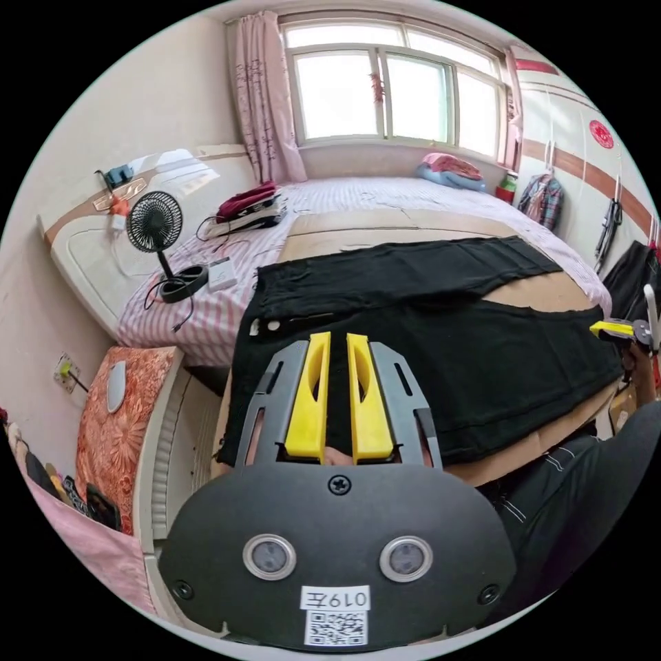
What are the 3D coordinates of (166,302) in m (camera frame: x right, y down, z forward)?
(-0.573, -0.116, 0.515)

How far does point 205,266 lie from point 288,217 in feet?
2.034

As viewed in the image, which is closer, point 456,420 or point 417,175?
point 456,420

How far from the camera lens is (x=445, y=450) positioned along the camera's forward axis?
228 mm

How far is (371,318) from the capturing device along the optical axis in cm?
36.7

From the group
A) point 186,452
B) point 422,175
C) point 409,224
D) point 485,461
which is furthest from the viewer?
point 422,175

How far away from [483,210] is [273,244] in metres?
1.542

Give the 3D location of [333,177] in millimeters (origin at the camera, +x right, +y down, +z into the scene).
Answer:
(-4, -1872, 1858)

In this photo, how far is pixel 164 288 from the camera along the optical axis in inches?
21.18

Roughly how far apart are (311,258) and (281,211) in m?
0.674

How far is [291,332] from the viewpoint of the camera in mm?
367

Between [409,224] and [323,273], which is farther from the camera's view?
[409,224]

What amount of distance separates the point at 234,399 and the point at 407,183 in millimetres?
2263

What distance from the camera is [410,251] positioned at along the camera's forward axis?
54.6 cm

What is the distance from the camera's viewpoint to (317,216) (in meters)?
0.865

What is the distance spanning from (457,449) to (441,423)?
4.9cm

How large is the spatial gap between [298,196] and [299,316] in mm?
1457

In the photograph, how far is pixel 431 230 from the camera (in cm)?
67.8

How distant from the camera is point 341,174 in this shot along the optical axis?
1.903 metres

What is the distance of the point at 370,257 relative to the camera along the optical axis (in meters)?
0.535

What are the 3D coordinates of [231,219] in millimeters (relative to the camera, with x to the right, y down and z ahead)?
(-539, -612, 828)

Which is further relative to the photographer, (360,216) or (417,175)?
(417,175)

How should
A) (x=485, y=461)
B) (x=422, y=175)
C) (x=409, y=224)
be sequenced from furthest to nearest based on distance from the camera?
1. (x=422, y=175)
2. (x=409, y=224)
3. (x=485, y=461)
